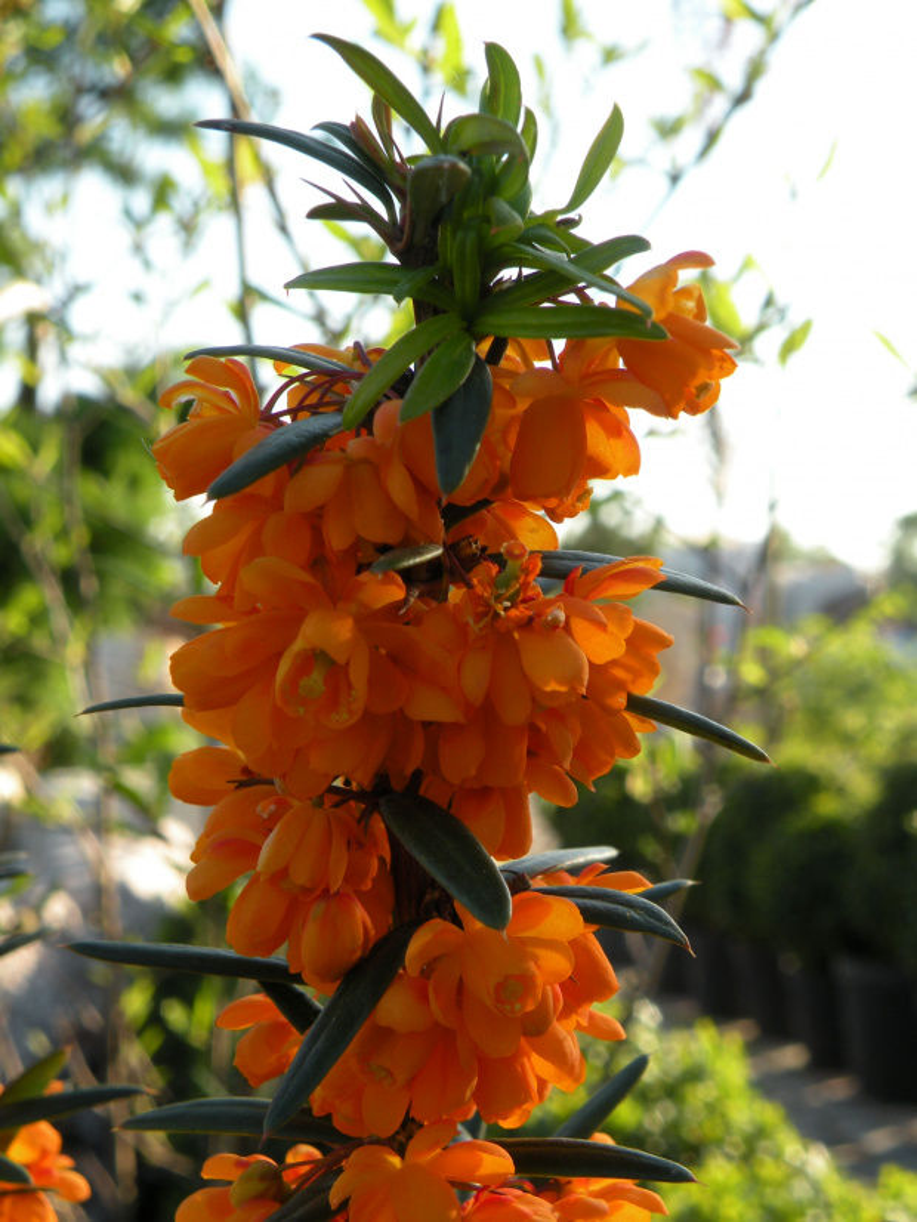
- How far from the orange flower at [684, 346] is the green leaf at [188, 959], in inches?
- 3.2 inches
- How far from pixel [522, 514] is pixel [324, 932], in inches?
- 1.8 inches
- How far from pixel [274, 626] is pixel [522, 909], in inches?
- 1.4 inches
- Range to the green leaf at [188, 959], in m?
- 0.153 metres
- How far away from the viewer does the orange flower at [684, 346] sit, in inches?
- 5.3 inches
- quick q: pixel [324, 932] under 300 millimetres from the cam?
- yep
